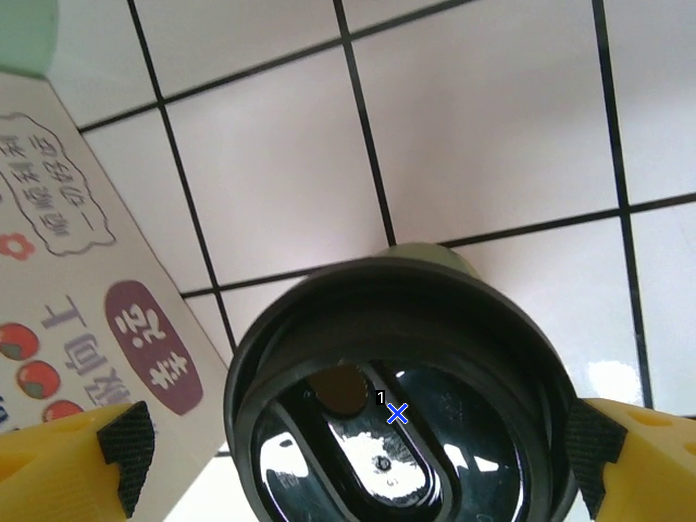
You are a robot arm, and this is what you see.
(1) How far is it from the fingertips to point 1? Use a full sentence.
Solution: The straight-line distance between the gripper tips and point 1 is 0.9 centimetres.
